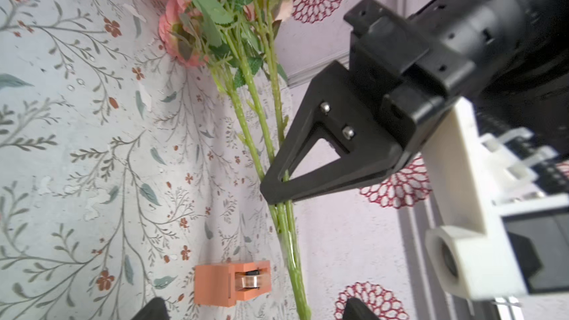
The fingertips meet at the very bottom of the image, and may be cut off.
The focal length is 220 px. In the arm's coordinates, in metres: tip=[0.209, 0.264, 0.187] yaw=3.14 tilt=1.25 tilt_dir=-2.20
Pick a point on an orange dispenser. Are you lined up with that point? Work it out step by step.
Orange dispenser: at (226, 283)
Going straight down, the gripper lands at: (63, 300)
Error right in the picture ≈ 0.141 m
Error up in the picture ≈ 0.014 m
Picture right, in the arm's axes = (cos(yaw), sin(yaw)) = (cos(3.14), sin(3.14)) = (-1.000, 0.002)
Picture up, in the arm's axes = (-sin(yaw), cos(yaw)) = (-0.002, -1.000)
Move = error right * picture right + error up * picture up = 0.141 * (-1.000, 0.002) + 0.014 * (-0.002, -1.000) = (-0.141, -0.014) m
Target = tip + move = (0.209, 0.264) + (-0.141, -0.014) = (0.068, 0.250) m
Distance to move = sqrt((-0.141)^2 + (-0.014)^2) = 0.142 m
Lined up (within 0.02 m)? 0.142 >= 0.02, so no
